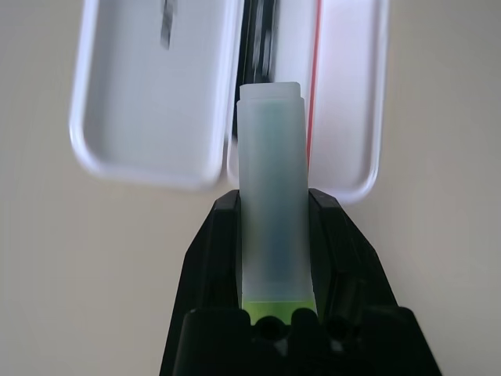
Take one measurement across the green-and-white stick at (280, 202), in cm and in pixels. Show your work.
Actual span: about 2.3 cm
Opposite edges: (241, 204), (308, 201)
Apparent span = sqrt((308 - 241)^2 + (204 - 201)^2) = 67 px
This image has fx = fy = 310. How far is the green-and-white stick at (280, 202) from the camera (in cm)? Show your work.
Distance from the camera = focal length * actual span / apparent span = 310 * 2.3 / 67 = 10.6 cm
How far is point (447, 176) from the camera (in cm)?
16.0
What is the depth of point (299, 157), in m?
0.110
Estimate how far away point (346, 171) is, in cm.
17.3
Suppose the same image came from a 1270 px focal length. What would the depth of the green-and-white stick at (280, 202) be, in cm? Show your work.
Distance from the camera = focal length * actual span / apparent span = 1270 * 2.3 / 67 = 43.6 cm
